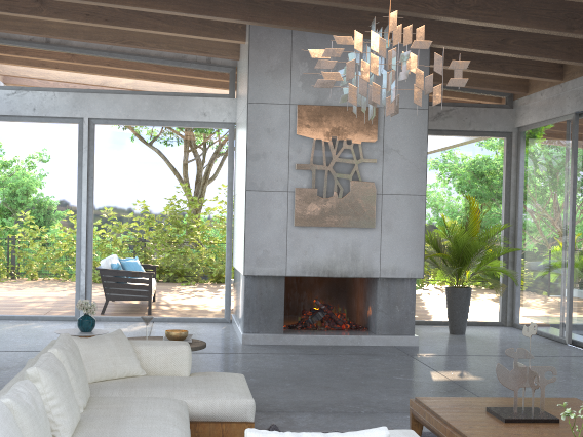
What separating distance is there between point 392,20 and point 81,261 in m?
8.12

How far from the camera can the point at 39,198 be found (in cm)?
1191

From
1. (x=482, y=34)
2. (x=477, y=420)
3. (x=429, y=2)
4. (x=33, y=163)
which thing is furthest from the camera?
(x=33, y=163)

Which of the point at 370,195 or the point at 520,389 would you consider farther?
the point at 370,195

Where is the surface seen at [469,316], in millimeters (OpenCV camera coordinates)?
(2459, 1356, 12613)

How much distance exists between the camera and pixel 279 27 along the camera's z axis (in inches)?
378

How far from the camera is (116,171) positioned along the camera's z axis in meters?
12.0

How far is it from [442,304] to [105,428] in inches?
338

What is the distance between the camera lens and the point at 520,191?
12471 millimetres

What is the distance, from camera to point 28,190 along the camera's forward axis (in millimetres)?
11892

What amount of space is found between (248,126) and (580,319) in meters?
4.48

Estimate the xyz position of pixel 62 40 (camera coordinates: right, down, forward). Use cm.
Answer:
(-302, -234, 1196)

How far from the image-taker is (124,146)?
1204 centimetres

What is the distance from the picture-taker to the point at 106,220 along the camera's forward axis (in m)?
12.0

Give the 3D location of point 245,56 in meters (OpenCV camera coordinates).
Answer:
(-0.53, -1.86, 10.52)

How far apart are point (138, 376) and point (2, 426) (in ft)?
9.31

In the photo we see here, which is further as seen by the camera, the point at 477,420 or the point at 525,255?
the point at 525,255

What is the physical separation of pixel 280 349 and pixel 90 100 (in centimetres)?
445

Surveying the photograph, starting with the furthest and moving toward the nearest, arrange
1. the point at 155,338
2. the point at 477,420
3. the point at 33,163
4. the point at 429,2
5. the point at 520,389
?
the point at 33,163
the point at 429,2
the point at 520,389
the point at 155,338
the point at 477,420

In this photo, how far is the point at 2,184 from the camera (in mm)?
11854

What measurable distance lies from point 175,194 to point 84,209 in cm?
120

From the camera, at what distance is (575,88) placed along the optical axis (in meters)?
10.7

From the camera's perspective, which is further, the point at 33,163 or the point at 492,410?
the point at 33,163
